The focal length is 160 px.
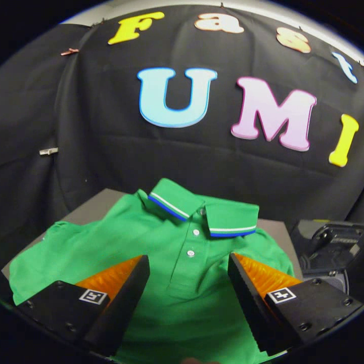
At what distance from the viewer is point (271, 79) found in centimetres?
46.3

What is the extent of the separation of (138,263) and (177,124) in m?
0.644

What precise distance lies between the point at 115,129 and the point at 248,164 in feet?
2.132

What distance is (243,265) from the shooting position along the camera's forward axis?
0.340ft

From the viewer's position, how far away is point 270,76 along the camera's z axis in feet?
1.503

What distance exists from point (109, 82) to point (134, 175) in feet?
1.905

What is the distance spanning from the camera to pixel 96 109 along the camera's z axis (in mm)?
678

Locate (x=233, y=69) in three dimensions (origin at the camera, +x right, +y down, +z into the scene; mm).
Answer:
(204, -535, 488)

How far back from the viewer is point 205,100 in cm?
57.9

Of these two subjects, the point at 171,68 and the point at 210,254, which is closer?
the point at 210,254

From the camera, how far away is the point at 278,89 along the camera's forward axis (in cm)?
47.9

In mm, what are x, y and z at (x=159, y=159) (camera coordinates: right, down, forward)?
(-104, -119, 740)

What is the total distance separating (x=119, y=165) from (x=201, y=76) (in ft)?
2.056

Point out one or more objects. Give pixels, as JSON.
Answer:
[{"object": "collar", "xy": [208, 208]}, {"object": "grey board", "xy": [93, 205]}]

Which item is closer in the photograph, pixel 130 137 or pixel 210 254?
pixel 210 254

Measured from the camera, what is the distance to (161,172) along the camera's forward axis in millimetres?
768

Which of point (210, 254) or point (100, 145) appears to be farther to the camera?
point (100, 145)

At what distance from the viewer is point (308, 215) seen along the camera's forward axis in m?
0.681
